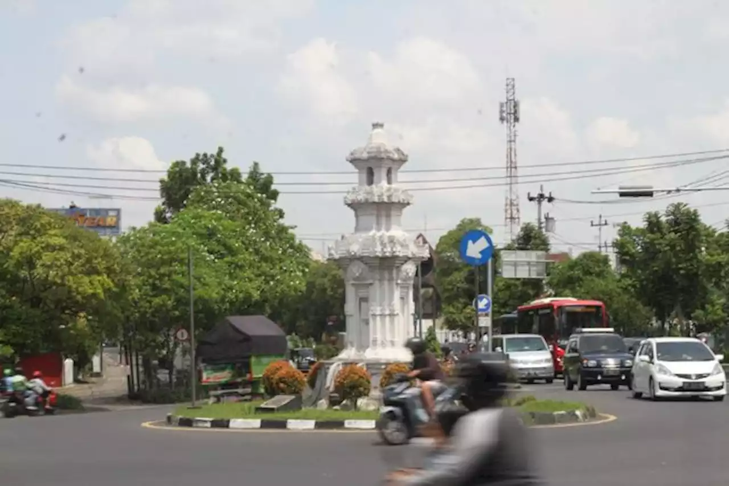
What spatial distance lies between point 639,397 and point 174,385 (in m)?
22.1

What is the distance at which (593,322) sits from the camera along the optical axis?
48375mm

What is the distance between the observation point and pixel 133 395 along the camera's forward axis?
45.0 meters

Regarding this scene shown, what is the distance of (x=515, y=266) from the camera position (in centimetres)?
5066

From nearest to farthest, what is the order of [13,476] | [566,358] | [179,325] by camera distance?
[13,476], [566,358], [179,325]

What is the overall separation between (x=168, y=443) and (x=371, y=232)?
958 centimetres

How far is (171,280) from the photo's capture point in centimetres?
4216

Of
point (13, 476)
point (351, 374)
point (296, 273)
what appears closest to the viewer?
point (13, 476)

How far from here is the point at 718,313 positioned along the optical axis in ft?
183

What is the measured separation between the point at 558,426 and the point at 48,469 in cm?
878

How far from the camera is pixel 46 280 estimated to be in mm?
36094

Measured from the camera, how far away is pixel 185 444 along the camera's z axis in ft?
59.6

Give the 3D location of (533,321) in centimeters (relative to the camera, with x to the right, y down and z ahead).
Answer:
(728, 335, 5147)

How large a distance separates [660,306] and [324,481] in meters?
41.2

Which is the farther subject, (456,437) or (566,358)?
(566,358)

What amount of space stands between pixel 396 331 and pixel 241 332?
35.3 ft

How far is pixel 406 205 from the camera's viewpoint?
27.2 meters

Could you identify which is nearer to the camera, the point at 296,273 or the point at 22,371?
the point at 22,371

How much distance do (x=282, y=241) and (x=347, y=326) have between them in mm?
28103

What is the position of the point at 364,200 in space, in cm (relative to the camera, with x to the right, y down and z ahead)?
(-1, -95, 2689)

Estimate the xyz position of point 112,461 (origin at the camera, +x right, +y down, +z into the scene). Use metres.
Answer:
(-3.30, 2.86, 15.69)

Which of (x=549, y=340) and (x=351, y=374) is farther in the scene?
(x=549, y=340)

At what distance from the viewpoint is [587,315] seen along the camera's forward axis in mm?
48375
